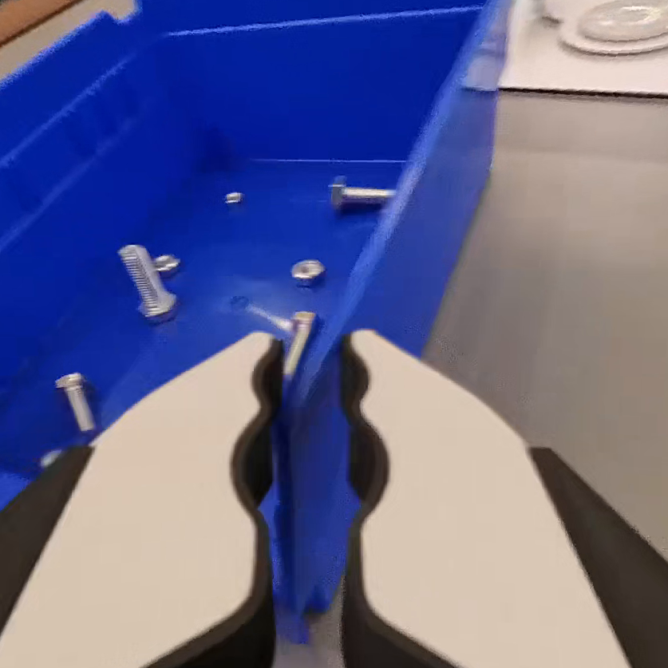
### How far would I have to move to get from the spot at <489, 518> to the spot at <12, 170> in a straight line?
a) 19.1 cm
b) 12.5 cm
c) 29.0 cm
c) 29.0 cm

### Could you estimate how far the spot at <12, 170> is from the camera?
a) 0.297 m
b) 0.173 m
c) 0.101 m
a) 0.297 m

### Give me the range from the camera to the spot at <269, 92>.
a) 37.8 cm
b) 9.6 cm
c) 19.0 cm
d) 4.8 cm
a) 37.8 cm

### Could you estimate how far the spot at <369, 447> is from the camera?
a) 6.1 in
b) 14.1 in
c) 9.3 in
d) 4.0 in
d) 4.0 in

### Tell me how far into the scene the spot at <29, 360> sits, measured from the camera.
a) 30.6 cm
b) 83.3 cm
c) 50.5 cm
a) 30.6 cm

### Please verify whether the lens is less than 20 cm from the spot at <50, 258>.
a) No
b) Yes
a) No

